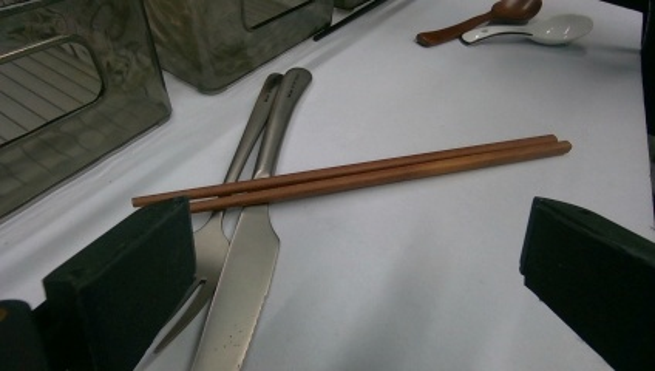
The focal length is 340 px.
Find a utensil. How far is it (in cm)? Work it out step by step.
Location: (555, 31)
Edge pixels: (479, 29), (590, 29)
Span in the image = 590 - 479 = 111 px
Actual span: about 10.7 cm
Depth = focal length * actual span / span in the image = 340 * 10.7 / 111 = 32.8 cm
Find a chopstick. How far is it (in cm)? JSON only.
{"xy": [280, 181], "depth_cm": 16.5}
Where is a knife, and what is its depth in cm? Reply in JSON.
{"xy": [246, 275], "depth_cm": 14.0}
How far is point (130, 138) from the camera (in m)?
0.182
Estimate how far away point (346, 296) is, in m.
0.141
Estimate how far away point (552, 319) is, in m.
0.145
